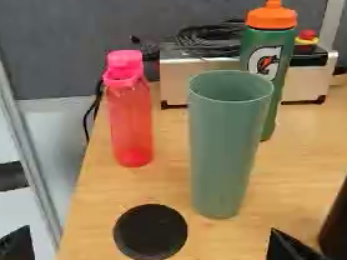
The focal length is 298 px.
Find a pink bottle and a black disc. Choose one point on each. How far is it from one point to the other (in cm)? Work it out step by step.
Pink bottle: pixel (128, 120), depth: about 43.8 cm
Black disc: pixel (150, 234), depth: about 36.8 cm
Offset in the image plane: about 15.4 cm
Depth offset = 43.8 - 36.8 = 7.0 cm
Total distance = sqrt(offset in the image plane^2 + depth offset^2) = sqrt(15.4^2 + 7.0^2) = 16.9 cm
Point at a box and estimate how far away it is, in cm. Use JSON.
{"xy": [311, 81], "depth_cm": 60.0}
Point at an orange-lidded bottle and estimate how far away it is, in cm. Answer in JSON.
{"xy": [271, 54], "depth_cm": 43.2}
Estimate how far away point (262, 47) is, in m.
0.431
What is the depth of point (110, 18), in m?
0.733
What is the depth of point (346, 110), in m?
0.598
